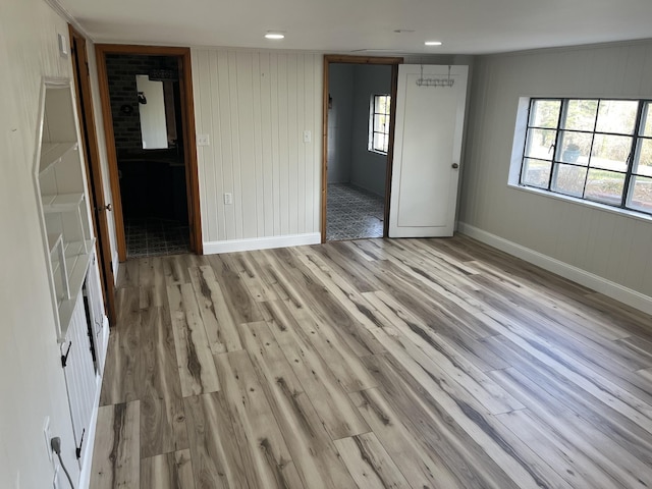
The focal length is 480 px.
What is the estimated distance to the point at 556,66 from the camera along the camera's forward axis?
4703 mm

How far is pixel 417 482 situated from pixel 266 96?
13.5 ft

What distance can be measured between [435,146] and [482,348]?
3.06m

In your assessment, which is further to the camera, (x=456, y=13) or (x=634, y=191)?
(x=634, y=191)

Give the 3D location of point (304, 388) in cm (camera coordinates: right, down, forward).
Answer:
(-13, 89, 297)

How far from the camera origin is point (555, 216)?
490cm

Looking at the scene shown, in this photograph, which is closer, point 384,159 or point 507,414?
point 507,414

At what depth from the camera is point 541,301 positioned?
4297mm

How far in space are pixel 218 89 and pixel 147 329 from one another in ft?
8.61

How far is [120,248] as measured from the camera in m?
5.08

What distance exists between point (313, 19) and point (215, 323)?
2.30 m

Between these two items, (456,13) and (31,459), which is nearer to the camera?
(31,459)

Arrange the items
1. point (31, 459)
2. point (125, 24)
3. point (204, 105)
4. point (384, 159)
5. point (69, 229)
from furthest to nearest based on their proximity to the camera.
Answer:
point (384, 159) > point (204, 105) > point (125, 24) > point (69, 229) > point (31, 459)

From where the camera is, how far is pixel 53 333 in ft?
5.82

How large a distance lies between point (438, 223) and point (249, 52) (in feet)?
9.92

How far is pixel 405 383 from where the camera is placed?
304cm

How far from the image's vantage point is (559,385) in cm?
305

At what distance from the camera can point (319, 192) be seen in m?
5.72

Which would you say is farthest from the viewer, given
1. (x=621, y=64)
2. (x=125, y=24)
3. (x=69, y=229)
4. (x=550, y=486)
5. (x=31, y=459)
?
(x=621, y=64)

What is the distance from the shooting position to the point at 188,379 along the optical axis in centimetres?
304

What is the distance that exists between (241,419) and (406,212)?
3.89 meters

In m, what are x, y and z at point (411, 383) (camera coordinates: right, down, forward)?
(0.54, 0.87, 3.04)

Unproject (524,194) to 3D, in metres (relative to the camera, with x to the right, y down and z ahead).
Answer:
(2.17, -0.55, 5.27)
